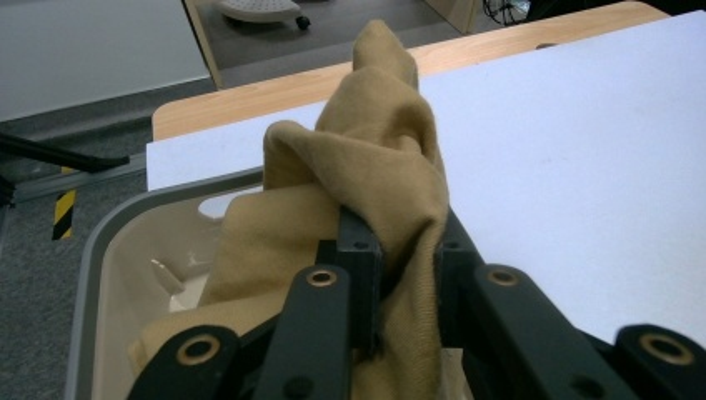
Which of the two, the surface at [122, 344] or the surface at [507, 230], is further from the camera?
surface at [507, 230]
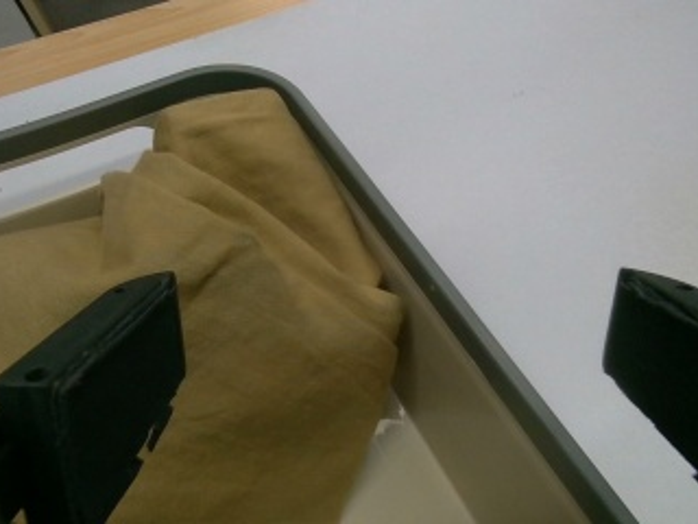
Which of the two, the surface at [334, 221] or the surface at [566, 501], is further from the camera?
surface at [334, 221]
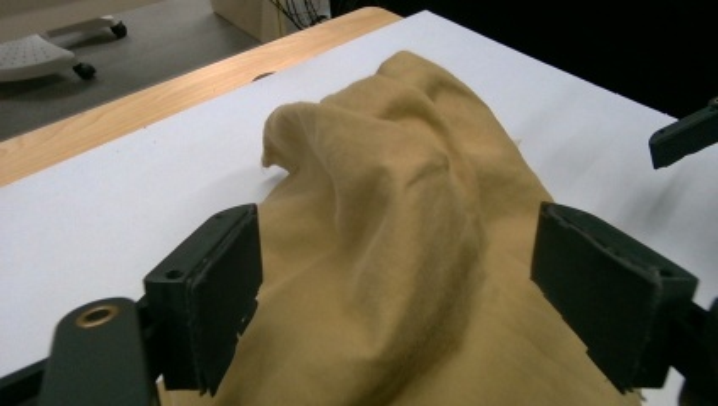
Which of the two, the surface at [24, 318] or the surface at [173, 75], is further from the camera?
surface at [173, 75]
